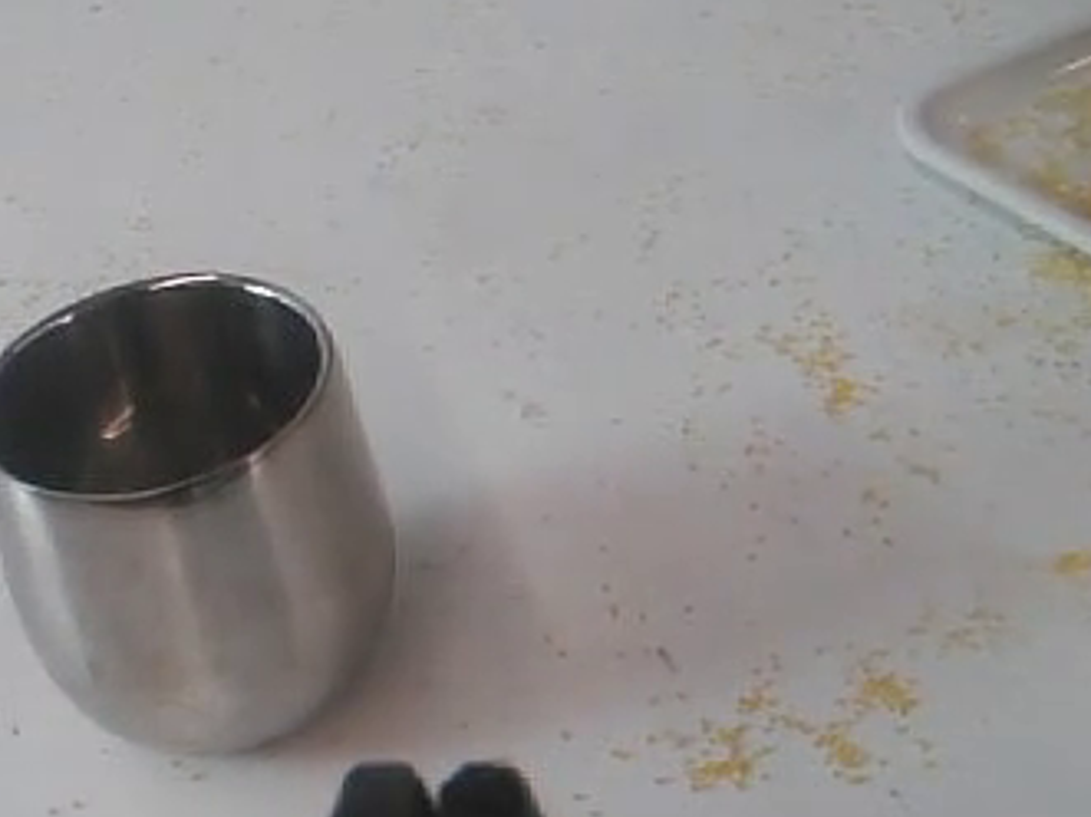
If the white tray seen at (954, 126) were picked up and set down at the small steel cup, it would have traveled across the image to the left.
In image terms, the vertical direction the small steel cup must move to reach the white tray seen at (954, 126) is up.
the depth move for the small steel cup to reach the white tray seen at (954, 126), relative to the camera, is farther
